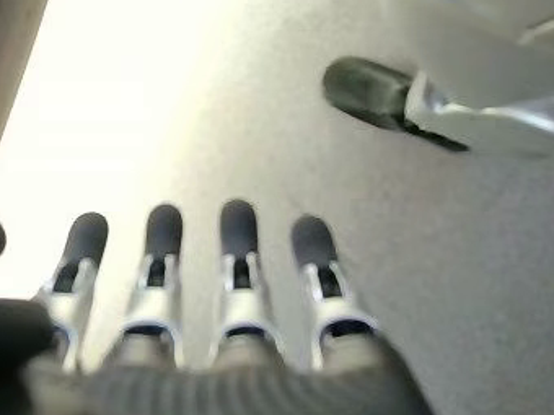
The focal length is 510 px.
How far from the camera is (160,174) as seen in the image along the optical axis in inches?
23.58

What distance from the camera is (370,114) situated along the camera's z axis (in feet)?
1.90

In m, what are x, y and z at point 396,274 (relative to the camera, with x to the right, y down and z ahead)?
(0.127, 0.069, 0.603)

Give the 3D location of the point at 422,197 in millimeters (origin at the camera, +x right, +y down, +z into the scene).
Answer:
(154, -14, 592)

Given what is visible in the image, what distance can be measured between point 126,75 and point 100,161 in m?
0.11

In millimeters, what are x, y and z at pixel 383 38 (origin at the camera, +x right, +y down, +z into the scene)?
(116, -190, 581)

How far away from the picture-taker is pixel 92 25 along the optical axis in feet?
1.87

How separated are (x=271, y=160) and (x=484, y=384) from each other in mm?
327

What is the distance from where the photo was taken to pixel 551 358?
61.1 centimetres

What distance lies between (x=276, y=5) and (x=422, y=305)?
0.37 metres

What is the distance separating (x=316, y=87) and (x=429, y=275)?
239 mm

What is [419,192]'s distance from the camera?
59.2 cm

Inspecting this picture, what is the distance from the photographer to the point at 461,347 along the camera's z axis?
24.13 inches

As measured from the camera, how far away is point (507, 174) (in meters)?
0.58

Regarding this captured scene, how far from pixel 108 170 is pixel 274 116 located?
0.682ft

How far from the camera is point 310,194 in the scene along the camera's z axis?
601 millimetres

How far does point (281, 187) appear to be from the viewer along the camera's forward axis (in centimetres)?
60.1

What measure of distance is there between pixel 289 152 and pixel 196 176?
0.368 ft
